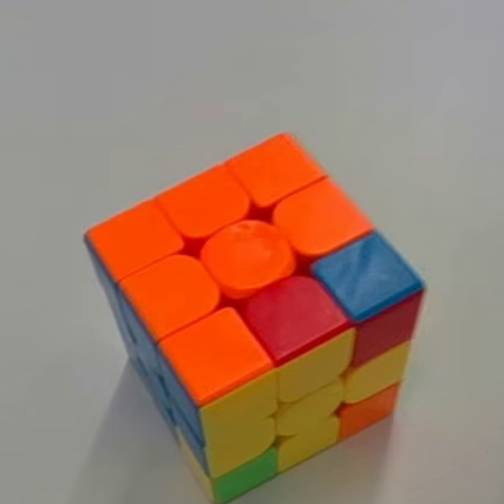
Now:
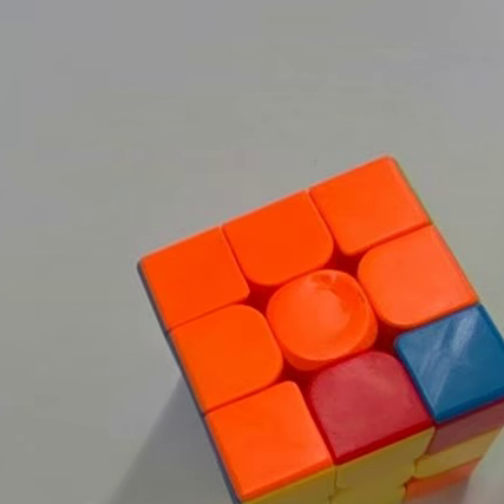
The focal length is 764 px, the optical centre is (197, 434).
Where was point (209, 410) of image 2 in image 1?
[161, 338]
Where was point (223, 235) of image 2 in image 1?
[155, 204]
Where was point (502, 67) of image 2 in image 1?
[369, 94]
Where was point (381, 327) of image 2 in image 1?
[298, 257]
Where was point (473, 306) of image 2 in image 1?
[372, 233]
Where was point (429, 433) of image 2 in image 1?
[351, 335]
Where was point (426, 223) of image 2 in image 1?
[324, 177]
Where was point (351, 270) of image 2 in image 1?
[266, 218]
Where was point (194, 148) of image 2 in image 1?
[114, 180]
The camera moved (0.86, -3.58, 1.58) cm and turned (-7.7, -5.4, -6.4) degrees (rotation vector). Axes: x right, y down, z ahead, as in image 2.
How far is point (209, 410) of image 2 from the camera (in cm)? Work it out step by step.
Match in image 1: (161, 338)
Lens distortion: small
Corrected for the turn = (161, 338) rotated by (7.7, 5.4, 6.4) degrees = (250, 232)
Parallax in y = 232 − 410 = -178 px
Pixels from centre = 232 − 434 = -202 px
Depth = (focal length × move down − pixels from centre × move ahead) / parallax = (764 × (-3.58) − (-202) × 1.58) / (-178) = (-2735.12 − (-319.16)) / (-178) = -2415.96 / (-178) = 13.6 cm
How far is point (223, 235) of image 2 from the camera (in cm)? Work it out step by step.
Match in image 1: (155, 204)
Lens distortion: small
Corrected for the turn = (155, 204) rotated by (7.7, 5.4, 6.4) degrees = (260, 87)
Parallax in y = 87 − 235 = -148 px
Pixels from centre = 87 − 434 = -347 px
Depth = (focal length × move down − pixels from centre × move ahead) / parallax = (764 × (-3.58) − (-347) × 1.58) / (-148) = (-2735.12 − (-548.26)) / (-148) = -2186.86 / (-148) = 14.8 cm
